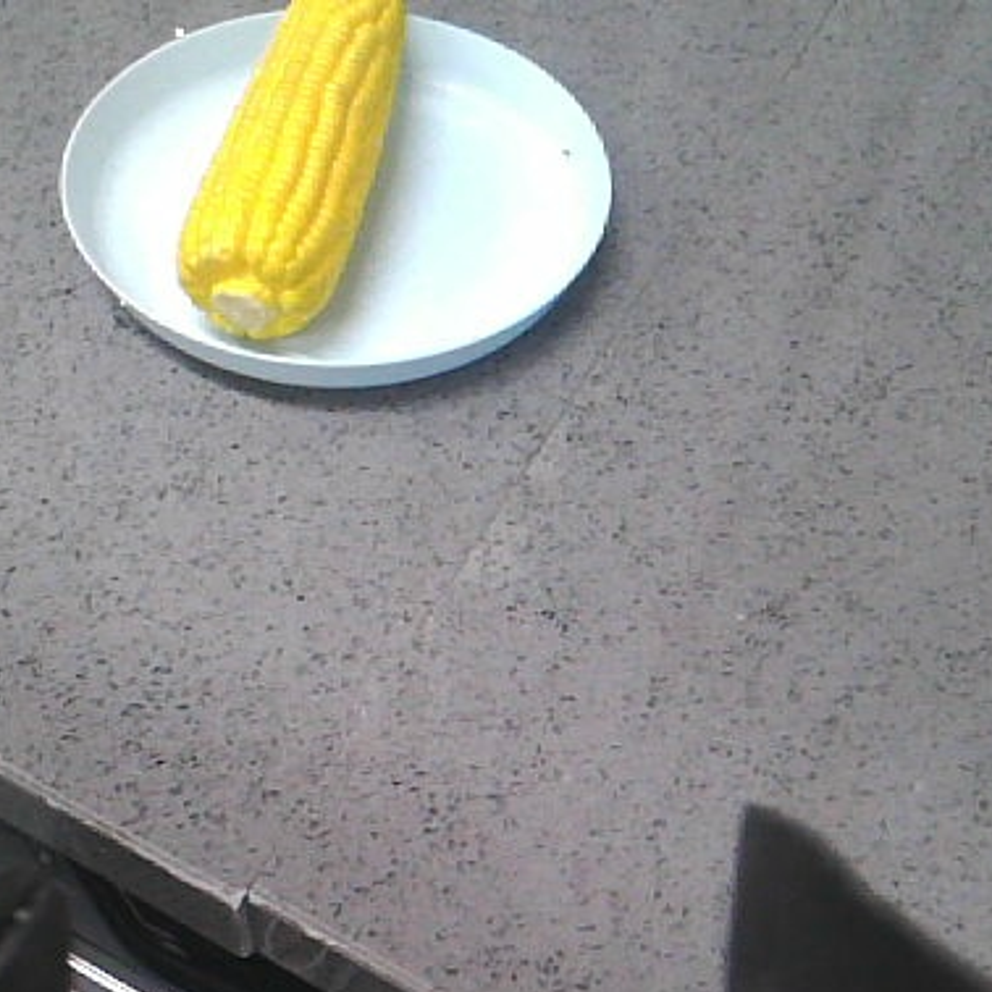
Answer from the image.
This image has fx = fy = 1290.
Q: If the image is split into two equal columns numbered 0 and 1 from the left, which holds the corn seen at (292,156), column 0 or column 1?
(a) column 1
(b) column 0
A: b
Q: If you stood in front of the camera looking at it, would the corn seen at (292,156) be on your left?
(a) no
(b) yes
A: a
